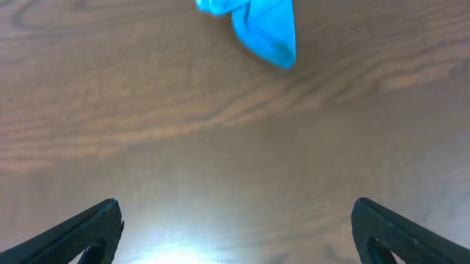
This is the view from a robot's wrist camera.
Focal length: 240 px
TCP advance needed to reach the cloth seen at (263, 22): 30.7 cm.
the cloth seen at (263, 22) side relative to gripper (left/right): Right.
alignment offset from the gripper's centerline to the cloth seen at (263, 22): Right: 4.2 cm, up: 7.2 cm.
